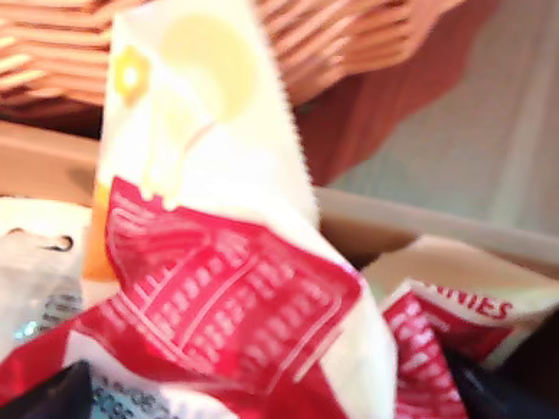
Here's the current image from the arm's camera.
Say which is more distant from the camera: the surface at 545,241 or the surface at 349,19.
surface at 349,19

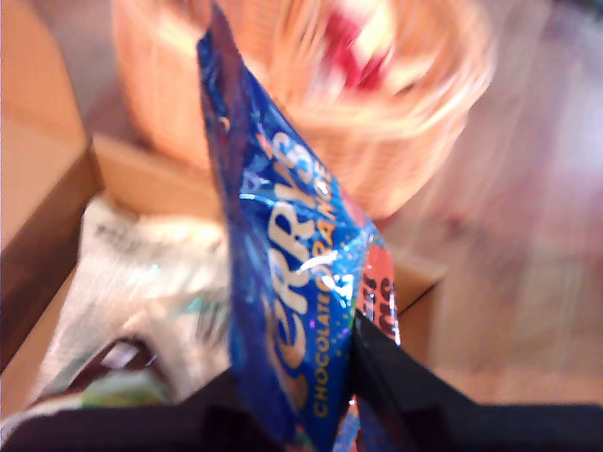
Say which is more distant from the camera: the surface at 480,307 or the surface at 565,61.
surface at 565,61

